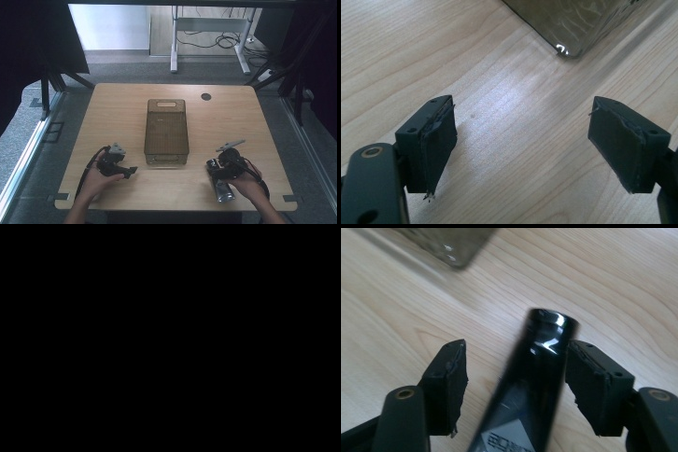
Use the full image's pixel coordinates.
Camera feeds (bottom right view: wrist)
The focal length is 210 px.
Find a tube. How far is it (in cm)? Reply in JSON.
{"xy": [531, 387], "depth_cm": 13.0}
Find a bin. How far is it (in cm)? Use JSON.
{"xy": [449, 239], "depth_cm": 17.9}
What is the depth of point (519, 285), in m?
0.178
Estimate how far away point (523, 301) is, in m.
0.174
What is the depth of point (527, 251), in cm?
18.4
